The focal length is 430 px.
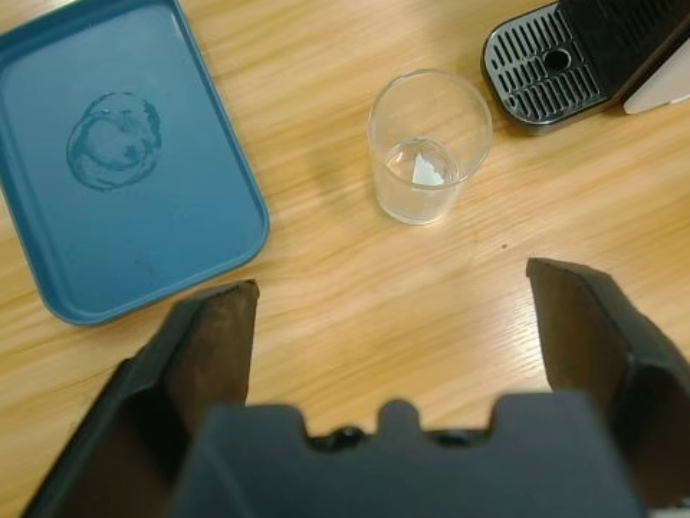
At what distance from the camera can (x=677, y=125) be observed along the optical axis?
0.33 metres

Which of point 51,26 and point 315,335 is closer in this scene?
point 315,335

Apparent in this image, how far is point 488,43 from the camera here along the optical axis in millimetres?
325

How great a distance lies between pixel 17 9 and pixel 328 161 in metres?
0.28

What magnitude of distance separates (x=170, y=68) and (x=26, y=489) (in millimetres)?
330

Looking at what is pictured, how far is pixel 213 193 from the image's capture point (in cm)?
34.1

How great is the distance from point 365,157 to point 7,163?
27.2cm

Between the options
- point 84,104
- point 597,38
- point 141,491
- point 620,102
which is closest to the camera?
point 141,491

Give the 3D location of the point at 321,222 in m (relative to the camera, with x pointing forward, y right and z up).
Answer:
(0.333, -0.018, 0.027)

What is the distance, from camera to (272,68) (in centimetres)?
36.0

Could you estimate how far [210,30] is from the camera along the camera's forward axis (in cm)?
36.9

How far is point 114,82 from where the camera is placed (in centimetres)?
36.5

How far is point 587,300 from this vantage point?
0.287 feet

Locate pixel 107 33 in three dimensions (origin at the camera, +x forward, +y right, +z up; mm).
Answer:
(373, -184, 173)

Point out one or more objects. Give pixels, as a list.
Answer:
- glass [429,144]

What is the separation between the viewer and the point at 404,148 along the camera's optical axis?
0.34m

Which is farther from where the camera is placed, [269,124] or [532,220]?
[269,124]

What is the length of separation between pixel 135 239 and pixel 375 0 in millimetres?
263
